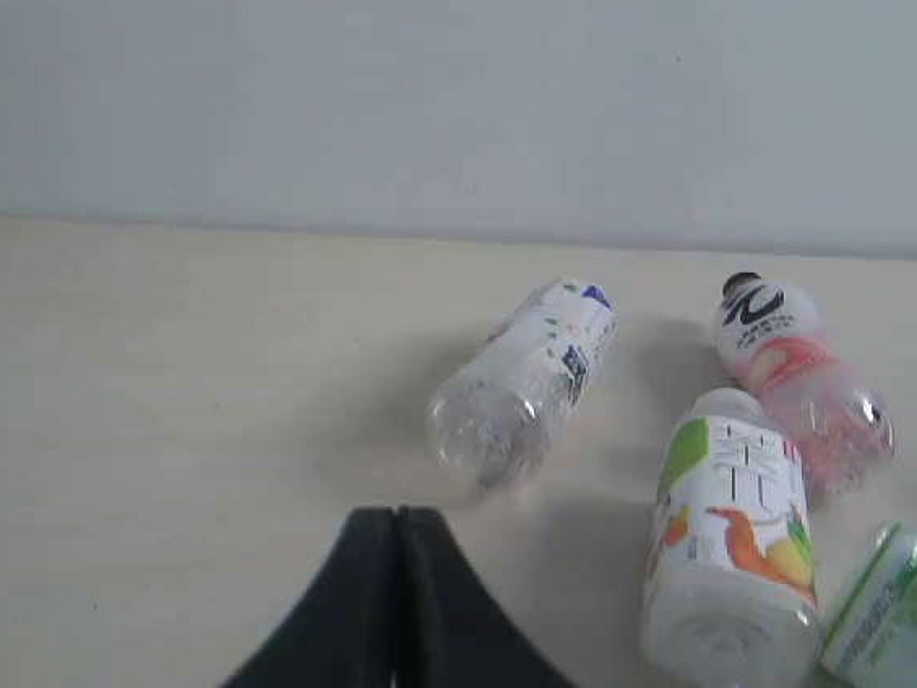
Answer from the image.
### Work out how far the gripper fingertips are from the orange-fruit bottle at column 731, row 537. (in meters) A rough figure will do. Answer in JSON.
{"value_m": 0.25}

### For the next grasp on the slim bottle at column 526, row 382, shift left or shift right? Answer in JSON.
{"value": "right"}

### Guess how far the slim bottle at column 526, row 382 is from the lens. (in meters) A rough figure will do. Answer in JSON.
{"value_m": 0.41}

